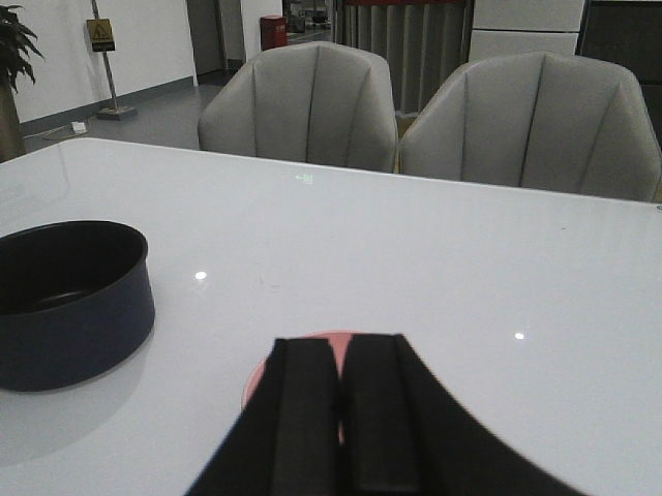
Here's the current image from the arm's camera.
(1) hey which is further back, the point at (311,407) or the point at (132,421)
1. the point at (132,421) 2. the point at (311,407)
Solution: 1. the point at (132,421)
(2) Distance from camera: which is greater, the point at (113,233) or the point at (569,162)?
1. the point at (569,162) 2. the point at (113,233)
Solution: 1. the point at (569,162)
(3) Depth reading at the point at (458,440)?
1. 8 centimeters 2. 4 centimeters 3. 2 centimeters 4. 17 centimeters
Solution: 1. 8 centimeters
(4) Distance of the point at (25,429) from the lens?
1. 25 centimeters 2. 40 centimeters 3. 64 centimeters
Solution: 2. 40 centimeters
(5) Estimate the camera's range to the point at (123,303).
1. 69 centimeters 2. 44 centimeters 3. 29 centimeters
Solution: 2. 44 centimeters
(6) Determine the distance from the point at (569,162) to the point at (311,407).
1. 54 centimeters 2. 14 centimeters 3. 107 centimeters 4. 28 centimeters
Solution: 3. 107 centimeters
